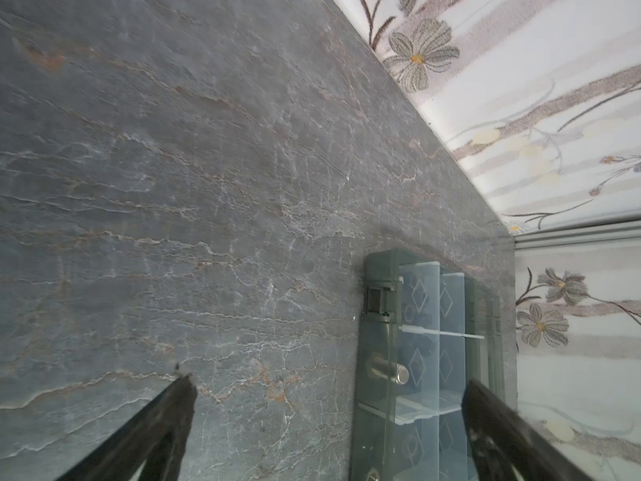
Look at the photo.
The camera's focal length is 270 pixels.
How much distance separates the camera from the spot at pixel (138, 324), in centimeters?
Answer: 17
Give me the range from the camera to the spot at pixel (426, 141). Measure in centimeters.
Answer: 43
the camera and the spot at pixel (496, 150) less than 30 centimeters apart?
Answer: No
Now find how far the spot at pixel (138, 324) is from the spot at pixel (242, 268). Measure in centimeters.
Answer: 7
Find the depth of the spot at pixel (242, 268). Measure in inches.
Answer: 8
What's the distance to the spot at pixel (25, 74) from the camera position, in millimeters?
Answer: 146
